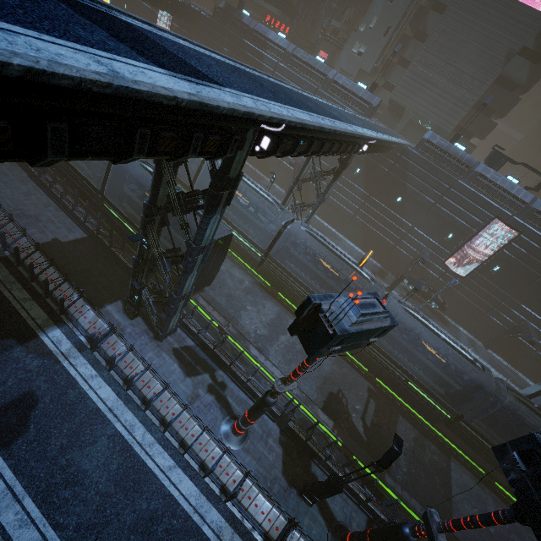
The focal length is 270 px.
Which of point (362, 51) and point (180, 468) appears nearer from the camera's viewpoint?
point (180, 468)

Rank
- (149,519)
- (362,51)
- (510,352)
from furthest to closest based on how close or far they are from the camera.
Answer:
(362,51), (510,352), (149,519)

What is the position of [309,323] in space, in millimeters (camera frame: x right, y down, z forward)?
(1004, 1350, 6910)

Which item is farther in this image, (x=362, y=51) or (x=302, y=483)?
(x=362, y=51)

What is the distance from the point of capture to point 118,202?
706 inches

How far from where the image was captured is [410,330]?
61.2ft

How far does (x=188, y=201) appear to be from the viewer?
10539 millimetres

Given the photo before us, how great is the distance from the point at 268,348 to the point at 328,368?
15.7ft

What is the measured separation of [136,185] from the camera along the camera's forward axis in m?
17.4

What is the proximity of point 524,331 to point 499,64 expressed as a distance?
2947cm

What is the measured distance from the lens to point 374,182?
1223 inches

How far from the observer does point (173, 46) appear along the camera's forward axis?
6.38 metres

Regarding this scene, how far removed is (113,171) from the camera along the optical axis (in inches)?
634

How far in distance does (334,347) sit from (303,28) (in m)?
50.5

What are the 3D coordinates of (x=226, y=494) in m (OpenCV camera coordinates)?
(-1.75, 8.83, 10.65)

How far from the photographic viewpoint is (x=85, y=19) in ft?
14.4

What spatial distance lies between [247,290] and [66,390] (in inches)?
499

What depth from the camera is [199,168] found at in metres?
21.4

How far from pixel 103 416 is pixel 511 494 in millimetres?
25995

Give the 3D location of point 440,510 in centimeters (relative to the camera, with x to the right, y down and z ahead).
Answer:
(985, 1386, 1565)

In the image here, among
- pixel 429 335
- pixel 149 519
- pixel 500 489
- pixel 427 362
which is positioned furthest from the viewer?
pixel 429 335

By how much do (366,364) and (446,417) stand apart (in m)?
5.66

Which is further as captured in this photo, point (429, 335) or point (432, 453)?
point (429, 335)
